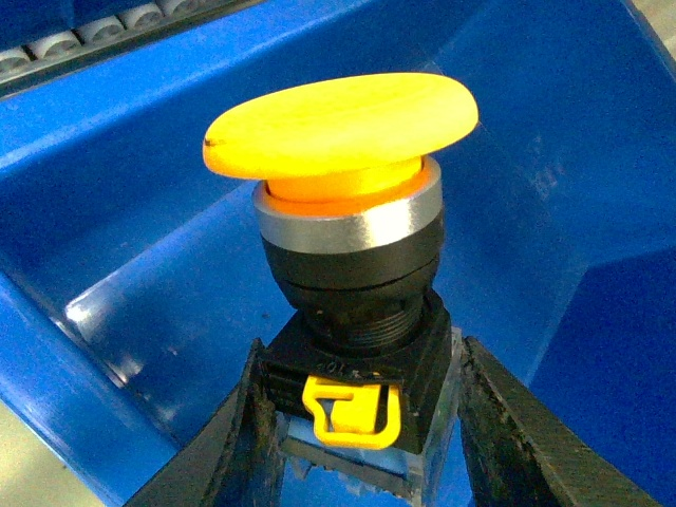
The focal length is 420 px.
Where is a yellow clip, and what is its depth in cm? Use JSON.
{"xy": [355, 407], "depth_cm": 7.5}
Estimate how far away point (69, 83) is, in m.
0.115
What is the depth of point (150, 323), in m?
0.265
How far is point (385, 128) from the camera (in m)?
0.062
